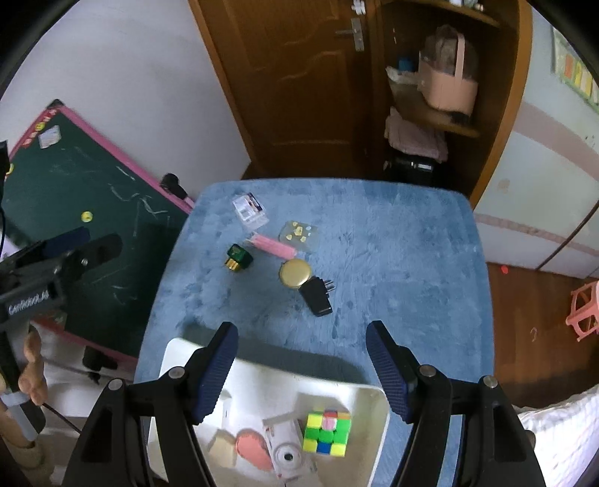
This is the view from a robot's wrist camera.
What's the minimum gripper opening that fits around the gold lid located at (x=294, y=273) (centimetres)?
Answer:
5.3
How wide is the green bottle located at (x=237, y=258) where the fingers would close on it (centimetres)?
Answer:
4.6
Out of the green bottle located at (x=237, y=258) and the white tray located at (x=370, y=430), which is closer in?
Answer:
white tray
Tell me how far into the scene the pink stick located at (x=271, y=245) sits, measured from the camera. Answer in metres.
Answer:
0.407
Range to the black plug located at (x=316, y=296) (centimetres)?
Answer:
35.1
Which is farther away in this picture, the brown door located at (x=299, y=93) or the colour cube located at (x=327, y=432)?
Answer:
brown door
